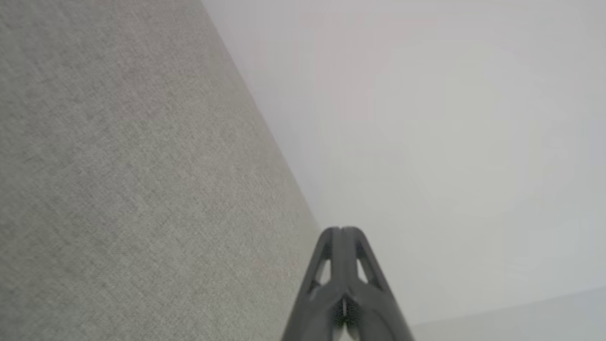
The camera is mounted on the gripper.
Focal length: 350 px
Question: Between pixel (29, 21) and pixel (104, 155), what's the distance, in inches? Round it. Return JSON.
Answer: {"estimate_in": 3}

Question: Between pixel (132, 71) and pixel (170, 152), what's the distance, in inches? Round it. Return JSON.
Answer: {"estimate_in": 2}

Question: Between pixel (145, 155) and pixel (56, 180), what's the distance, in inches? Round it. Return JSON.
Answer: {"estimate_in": 2}

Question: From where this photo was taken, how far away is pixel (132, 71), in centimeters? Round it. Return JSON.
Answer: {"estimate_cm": 24}

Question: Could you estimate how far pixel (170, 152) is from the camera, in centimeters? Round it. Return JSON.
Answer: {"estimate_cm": 24}

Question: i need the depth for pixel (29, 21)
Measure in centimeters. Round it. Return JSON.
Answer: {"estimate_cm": 19}

